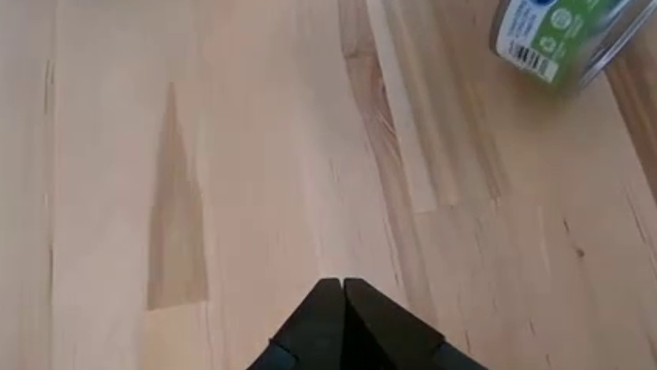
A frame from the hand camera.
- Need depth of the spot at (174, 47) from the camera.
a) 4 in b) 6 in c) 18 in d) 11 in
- d)
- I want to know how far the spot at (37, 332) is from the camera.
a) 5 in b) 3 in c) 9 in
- c)
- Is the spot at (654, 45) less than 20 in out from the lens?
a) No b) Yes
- b)
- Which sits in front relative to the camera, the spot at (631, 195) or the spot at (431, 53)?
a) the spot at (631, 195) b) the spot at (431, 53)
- a)
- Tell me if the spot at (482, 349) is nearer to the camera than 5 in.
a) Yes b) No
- b)
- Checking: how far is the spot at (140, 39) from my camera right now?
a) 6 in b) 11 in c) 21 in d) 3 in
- b)
